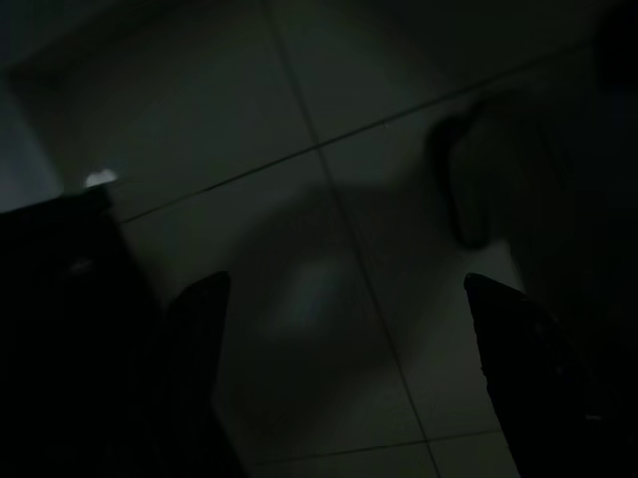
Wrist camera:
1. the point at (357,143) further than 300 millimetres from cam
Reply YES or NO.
YES
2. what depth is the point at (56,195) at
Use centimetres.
59.9 centimetres
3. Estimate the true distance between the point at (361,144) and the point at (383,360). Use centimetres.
34.5 centimetres
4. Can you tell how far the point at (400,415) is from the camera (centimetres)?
68.4 centimetres
